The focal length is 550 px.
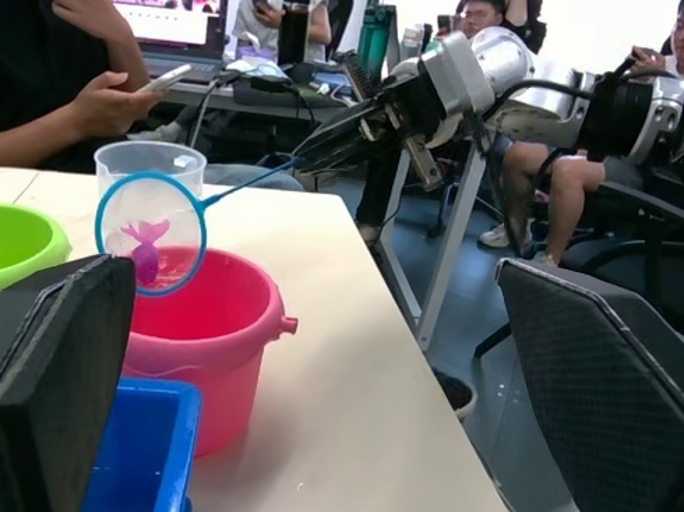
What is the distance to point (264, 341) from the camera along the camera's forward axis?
1.039 ft

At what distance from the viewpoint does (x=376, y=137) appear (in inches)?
16.07

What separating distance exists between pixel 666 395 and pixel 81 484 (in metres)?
0.075

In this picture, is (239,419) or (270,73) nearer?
(239,419)

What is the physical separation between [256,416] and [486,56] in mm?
312

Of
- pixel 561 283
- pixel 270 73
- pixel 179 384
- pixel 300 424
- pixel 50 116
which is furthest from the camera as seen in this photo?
pixel 270 73

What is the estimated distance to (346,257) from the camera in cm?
63.0

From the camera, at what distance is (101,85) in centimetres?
82.9

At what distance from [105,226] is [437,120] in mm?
245

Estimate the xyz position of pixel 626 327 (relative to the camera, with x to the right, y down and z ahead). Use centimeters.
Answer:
(3.7, 0.9, 7.3)

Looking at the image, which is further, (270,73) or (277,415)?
(270,73)

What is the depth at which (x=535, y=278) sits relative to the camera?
9.3 centimetres

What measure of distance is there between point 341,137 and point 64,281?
0.344 metres

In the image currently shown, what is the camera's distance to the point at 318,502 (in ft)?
1.055

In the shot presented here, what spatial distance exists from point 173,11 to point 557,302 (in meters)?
1.480

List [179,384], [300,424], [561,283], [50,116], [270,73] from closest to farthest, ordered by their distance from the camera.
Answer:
[561,283], [179,384], [300,424], [50,116], [270,73]

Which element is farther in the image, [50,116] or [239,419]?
[50,116]

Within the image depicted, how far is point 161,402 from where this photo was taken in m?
0.273

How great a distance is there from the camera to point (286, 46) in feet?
4.614

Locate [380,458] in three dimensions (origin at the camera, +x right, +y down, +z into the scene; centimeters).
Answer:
(2.4, 13.3, 36.3)

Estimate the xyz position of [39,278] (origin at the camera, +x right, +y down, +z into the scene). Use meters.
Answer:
(-0.043, 0.003, 0.075)

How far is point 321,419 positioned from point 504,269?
306 mm

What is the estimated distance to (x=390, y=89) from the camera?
401 millimetres
